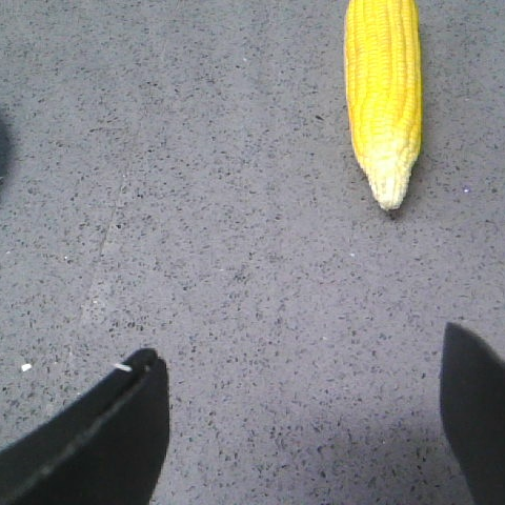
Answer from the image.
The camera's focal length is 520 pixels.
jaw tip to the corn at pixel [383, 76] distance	24.8cm
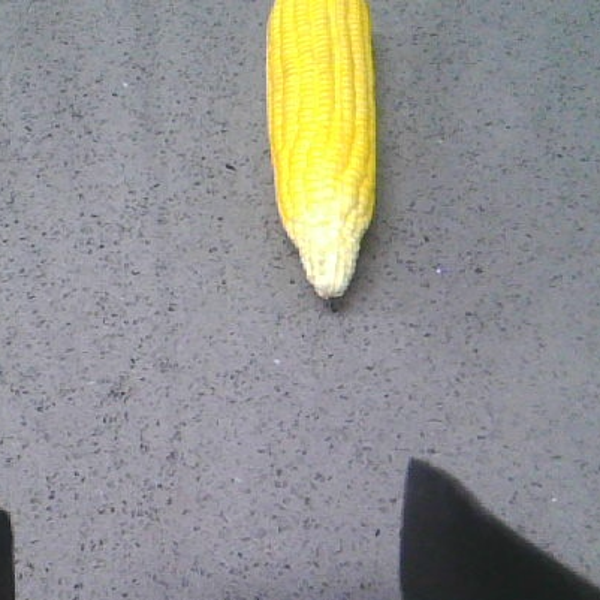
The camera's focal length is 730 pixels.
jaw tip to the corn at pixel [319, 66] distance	27.2cm
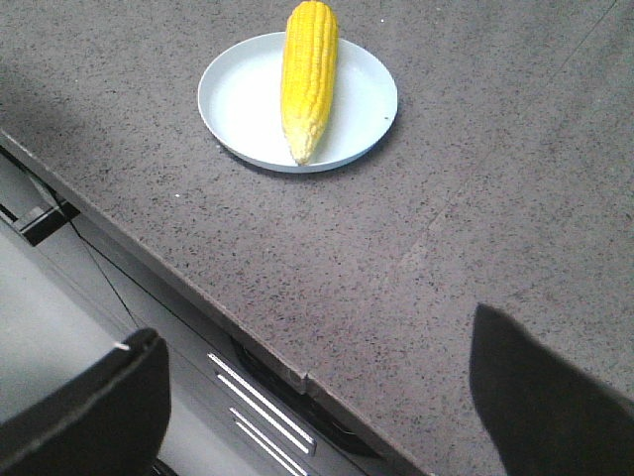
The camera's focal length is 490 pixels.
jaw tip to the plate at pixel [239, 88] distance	40.1cm
